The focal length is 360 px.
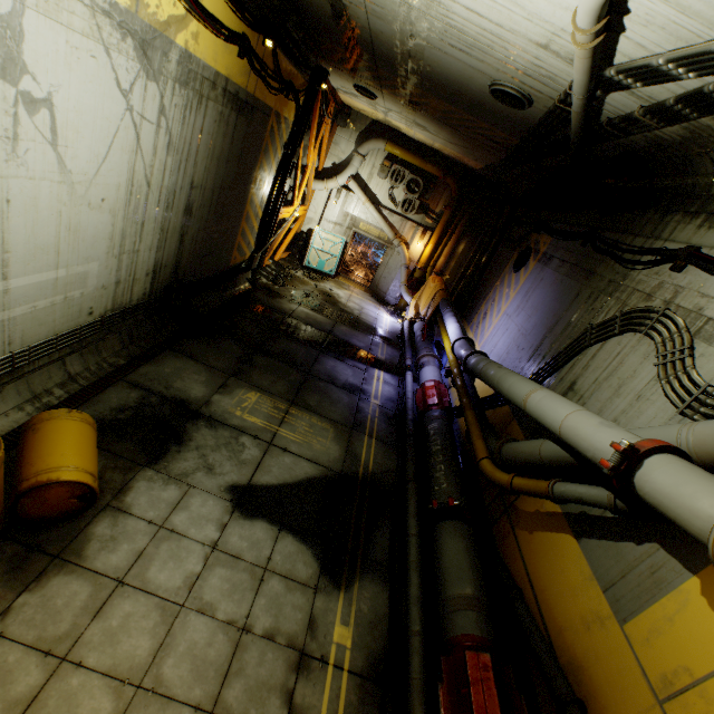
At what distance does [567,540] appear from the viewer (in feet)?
16.6

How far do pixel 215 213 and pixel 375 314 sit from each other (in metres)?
8.83

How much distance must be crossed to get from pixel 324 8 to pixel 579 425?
842cm

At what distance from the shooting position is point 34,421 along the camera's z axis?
177 inches

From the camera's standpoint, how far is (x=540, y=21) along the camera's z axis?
4.13 metres

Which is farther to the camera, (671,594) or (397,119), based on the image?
(397,119)

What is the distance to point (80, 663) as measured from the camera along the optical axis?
342 cm

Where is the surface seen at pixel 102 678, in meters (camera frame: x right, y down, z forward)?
(-2.41, 3.05, 3.38)

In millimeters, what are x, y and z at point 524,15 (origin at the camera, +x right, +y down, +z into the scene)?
(1951, -3973, 4148)

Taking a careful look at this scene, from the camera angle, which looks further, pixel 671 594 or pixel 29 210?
pixel 29 210

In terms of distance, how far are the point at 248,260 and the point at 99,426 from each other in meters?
8.08

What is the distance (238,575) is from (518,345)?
7.69 m

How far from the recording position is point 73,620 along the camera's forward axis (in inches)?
143

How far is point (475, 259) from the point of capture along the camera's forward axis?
16.2 meters

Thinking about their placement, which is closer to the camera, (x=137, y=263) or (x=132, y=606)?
(x=132, y=606)

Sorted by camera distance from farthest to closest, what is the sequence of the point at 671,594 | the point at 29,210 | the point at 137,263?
1. the point at 137,263
2. the point at 29,210
3. the point at 671,594

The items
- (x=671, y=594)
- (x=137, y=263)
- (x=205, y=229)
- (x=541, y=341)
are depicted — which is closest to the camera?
(x=671, y=594)

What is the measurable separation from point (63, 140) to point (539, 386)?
710 cm

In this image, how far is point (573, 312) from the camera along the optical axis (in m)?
7.29

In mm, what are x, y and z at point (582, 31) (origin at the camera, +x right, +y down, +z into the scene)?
(2179, -3137, 3443)

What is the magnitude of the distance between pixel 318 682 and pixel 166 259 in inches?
301

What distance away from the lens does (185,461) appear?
5.73m

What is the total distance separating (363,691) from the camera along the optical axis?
4.15 meters
